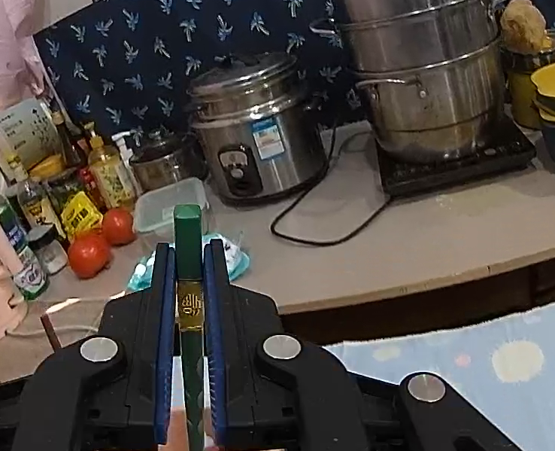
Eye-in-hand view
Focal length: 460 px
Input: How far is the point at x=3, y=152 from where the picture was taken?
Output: Approx. 39.5 inches
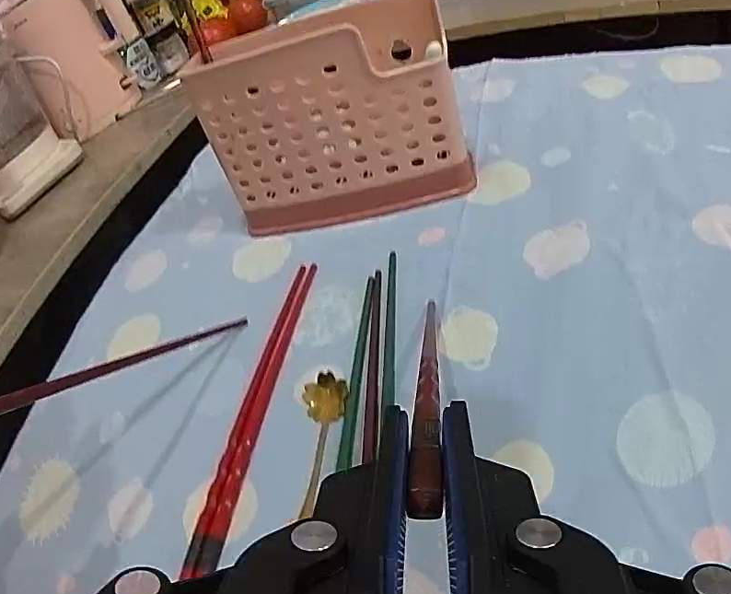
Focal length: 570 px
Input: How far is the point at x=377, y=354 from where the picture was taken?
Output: Approx. 12.8 inches
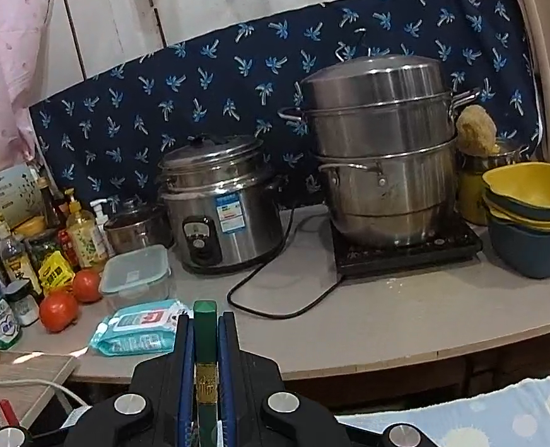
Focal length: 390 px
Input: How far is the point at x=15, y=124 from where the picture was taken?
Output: Approx. 36.8 inches
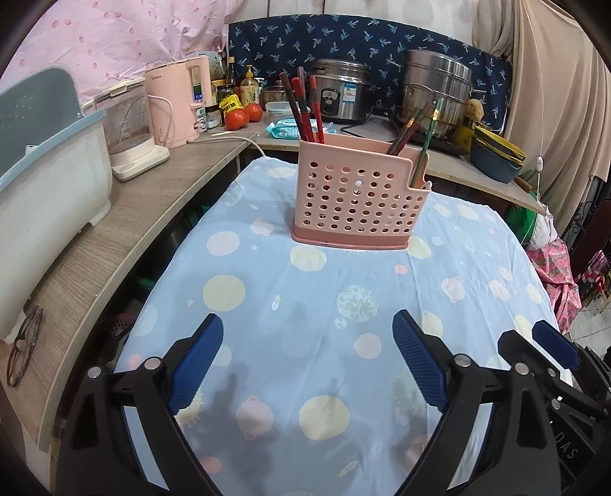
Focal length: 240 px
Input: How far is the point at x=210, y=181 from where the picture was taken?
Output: Approx. 19.2 inches
